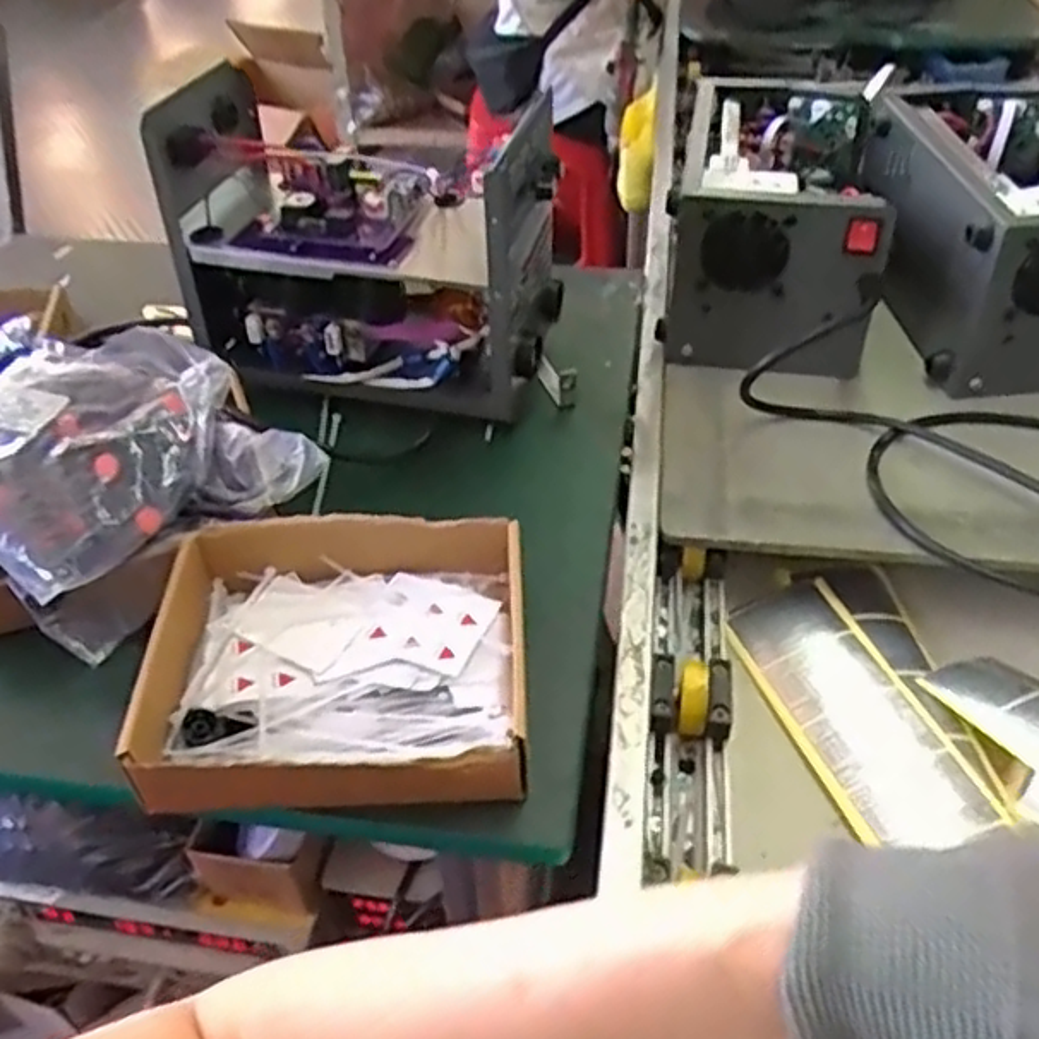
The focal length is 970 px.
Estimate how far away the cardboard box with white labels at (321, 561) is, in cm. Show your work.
Opposite edges: (140, 664), (527, 664)
True span ~ 23.0 cm
Span in the image = 527 - 140 = 387 px
Distance from the camera = focal length * true span / span in the image = 970 * 23.0 / 387 = 57.6 cm
